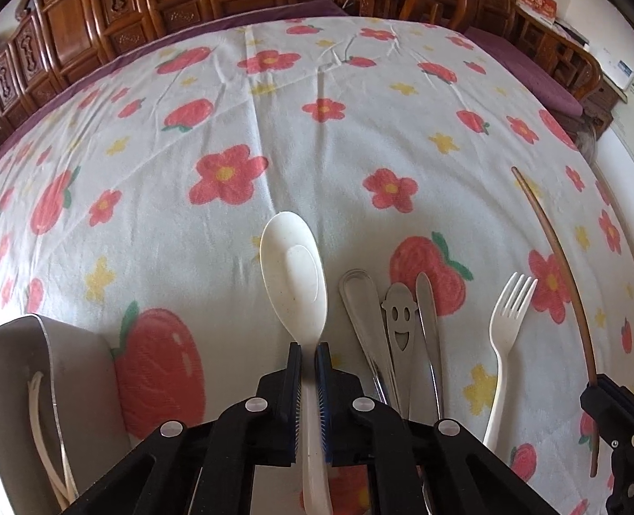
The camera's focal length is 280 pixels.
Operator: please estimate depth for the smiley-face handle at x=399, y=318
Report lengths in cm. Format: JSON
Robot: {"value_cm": 13.6}
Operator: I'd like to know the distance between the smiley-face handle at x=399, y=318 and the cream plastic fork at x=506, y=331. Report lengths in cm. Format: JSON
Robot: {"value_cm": 7.3}
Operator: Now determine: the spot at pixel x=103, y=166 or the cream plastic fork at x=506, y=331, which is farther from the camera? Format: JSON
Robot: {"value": "spot at pixel x=103, y=166"}
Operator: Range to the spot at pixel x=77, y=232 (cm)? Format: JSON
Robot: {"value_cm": 16.1}
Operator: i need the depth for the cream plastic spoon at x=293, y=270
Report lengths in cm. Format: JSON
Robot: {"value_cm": 14.1}
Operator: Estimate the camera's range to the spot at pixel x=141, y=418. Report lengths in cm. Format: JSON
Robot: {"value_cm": 11.1}
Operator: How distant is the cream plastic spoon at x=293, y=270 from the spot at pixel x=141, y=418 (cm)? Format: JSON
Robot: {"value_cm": 12.3}
